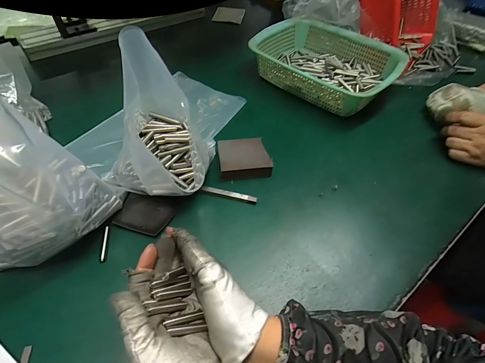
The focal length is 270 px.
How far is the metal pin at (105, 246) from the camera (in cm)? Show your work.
Edge pixels: (107, 225), (102, 263)
Physical size ≈ 4.9 cm
Size in pixels = √((107 − 102)² + (263 − 225)²) = 38 px
Distance = focal length × physical size ÷ size in pixels = 270 × 4.9 ÷ 38 = 34.8 cm
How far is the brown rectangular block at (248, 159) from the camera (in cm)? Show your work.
Edge pixels: (219, 160), (272, 160)
Physical size ≈ 8.7 cm
Size in pixels = 272 − 219 = 53 px
Distance = focal length × physical size ÷ size in pixels = 270 × 8.7 ÷ 53 = 44.3 cm
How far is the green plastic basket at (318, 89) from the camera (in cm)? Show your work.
Edge pixels: (251, 38), (384, 89)
Physical size ≈ 31.1 cm
Size in pixels = √((384 − 251)² + (89 − 38)²) = 142 px
Distance = focal length × physical size ÷ size in pixels = 270 × 31.1 ÷ 142 = 59.1 cm
